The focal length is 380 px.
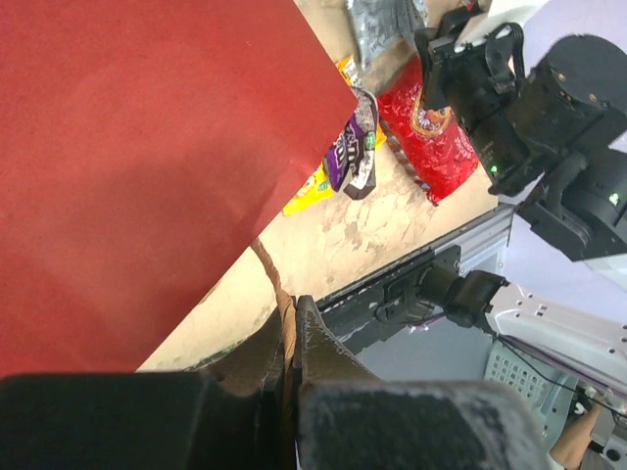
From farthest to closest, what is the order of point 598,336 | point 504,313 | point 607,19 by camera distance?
1. point 607,19
2. point 504,313
3. point 598,336

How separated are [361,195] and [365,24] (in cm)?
19.6

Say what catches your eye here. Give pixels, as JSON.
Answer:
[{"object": "thin brown string handle", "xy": [268, 268]}]

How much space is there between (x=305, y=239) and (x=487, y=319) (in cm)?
28.8

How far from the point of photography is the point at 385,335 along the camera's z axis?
0.653 meters

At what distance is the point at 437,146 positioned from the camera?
1.661ft

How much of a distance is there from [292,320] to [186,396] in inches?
3.35

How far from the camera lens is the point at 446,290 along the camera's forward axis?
0.614 m

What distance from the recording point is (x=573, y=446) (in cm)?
90.0

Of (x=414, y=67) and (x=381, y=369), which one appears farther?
(x=381, y=369)

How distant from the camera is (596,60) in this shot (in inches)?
9.50

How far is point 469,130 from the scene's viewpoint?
1.090ft

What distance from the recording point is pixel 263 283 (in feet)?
1.525

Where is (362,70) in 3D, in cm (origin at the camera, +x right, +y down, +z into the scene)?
(5.4, -20.3, 45.9)

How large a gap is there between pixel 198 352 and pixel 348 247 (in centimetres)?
23.9

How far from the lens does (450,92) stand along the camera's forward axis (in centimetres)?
34.4

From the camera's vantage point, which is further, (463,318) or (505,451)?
(463,318)

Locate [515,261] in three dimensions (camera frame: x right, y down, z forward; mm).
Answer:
(444, 53, 851)
